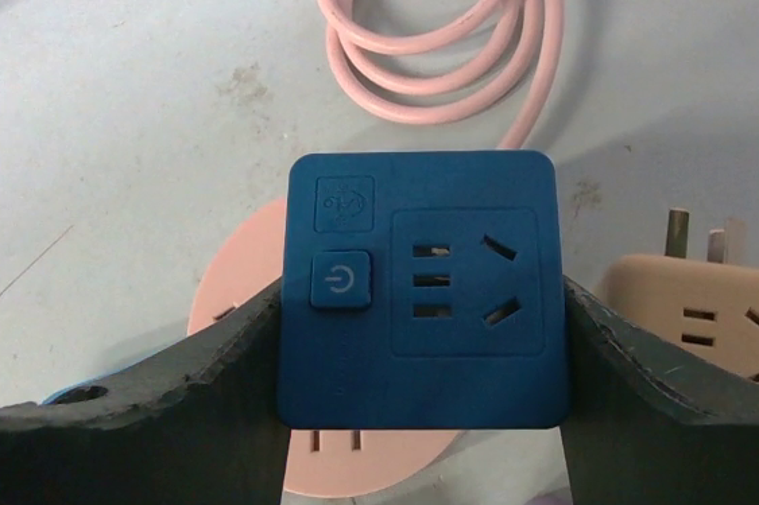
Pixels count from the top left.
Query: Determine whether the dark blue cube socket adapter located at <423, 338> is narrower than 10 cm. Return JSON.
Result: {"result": true}
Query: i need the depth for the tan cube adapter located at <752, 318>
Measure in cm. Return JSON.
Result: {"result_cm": 14.3}
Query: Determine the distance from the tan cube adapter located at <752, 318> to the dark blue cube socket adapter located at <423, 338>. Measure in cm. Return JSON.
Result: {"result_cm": 8.6}
